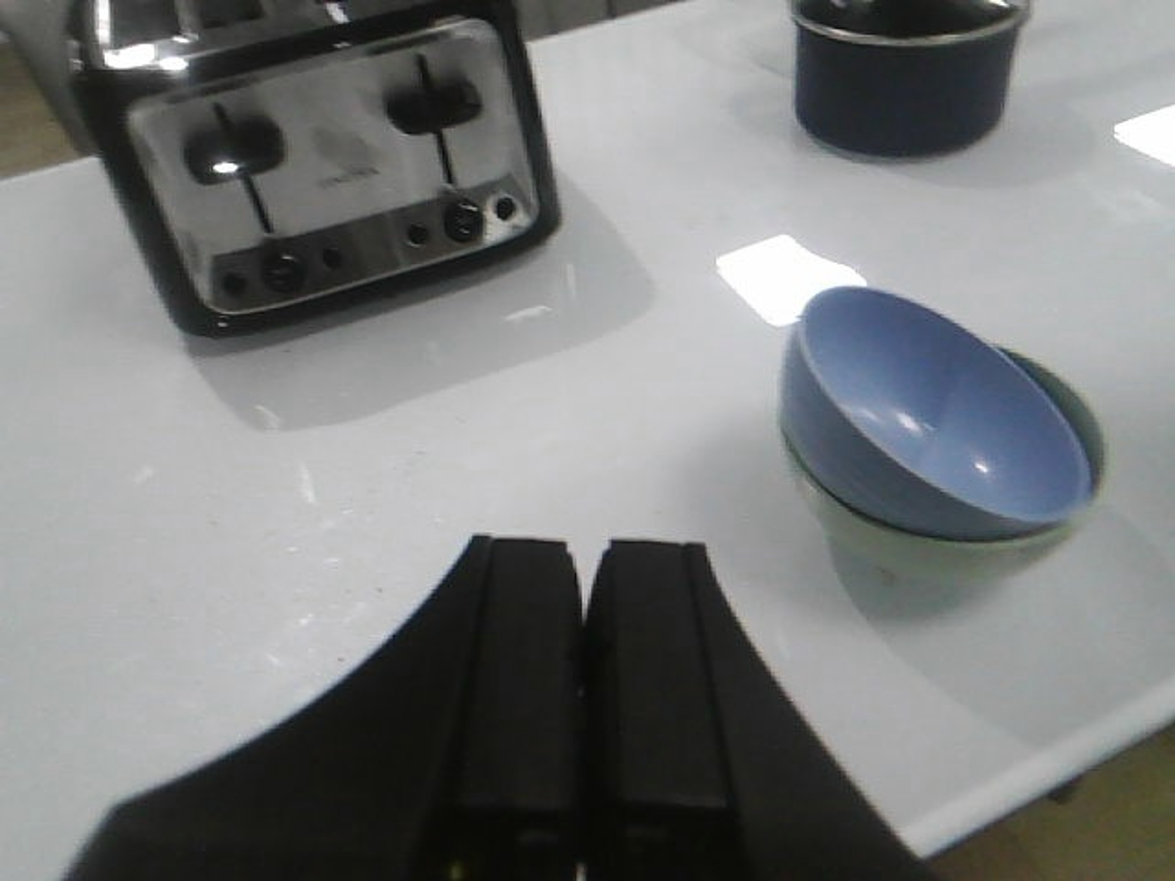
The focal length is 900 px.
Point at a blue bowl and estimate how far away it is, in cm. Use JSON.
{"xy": [907, 413], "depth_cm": 44.1}
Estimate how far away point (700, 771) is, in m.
0.074
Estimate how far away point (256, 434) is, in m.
0.520
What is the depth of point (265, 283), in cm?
55.3
